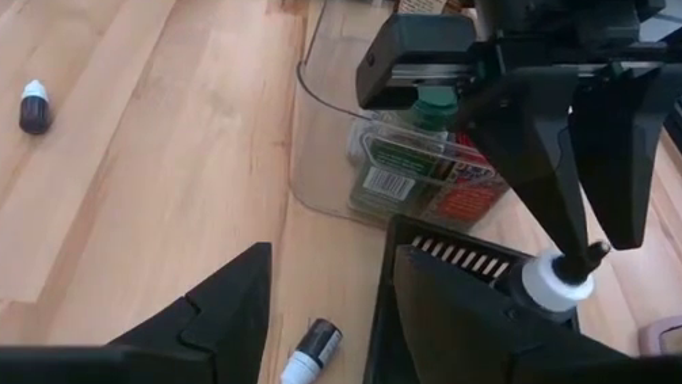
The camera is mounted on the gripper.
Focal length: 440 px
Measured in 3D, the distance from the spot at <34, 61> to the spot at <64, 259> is 0.195 metres.
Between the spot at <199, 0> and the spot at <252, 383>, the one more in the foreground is the spot at <252, 383>.
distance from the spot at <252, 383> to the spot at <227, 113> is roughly 0.304 metres
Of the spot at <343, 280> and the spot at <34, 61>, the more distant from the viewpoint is the spot at <34, 61>.
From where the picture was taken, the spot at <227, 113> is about 0.360 metres away.
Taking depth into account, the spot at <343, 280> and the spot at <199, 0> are 0.334 metres apart.
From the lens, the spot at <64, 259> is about 0.257 metres away.
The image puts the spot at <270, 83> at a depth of 0.394 metres.
